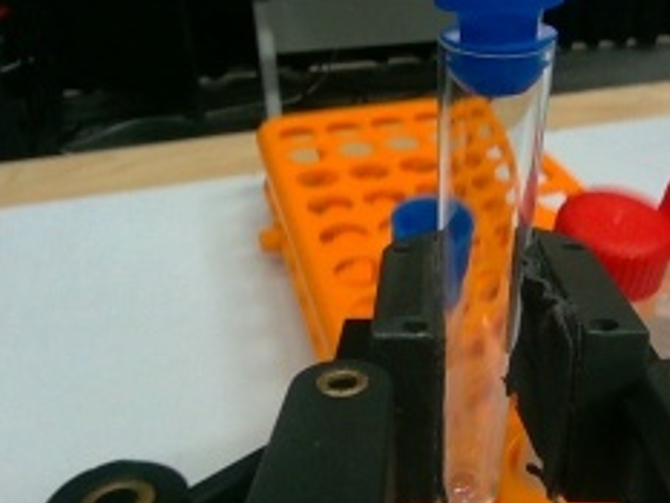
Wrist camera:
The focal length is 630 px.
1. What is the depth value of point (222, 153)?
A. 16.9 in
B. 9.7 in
A
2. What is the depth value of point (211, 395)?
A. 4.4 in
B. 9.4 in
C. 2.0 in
B
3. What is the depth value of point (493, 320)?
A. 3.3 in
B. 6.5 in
A
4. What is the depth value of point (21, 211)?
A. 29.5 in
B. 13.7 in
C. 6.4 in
B
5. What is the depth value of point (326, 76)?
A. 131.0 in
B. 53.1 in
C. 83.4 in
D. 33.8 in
C
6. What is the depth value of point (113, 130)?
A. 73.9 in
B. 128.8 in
A
